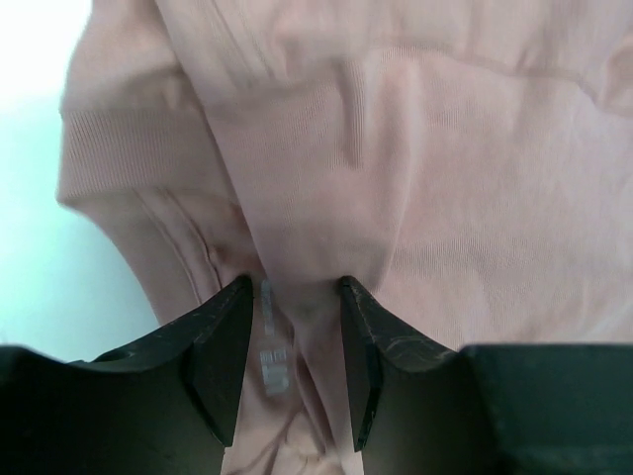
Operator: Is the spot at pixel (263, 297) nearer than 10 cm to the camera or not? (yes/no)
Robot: No
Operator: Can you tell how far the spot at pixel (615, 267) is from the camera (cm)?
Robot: Estimated at 17.4 cm.
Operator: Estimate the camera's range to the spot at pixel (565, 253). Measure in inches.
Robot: Somewhere near 6.7 in.
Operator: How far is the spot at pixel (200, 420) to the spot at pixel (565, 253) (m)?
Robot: About 0.166 m, straight-line.
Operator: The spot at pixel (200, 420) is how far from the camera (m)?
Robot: 0.082 m, roughly.
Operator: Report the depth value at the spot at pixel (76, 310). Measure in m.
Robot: It's roughly 0.143 m from the lens.
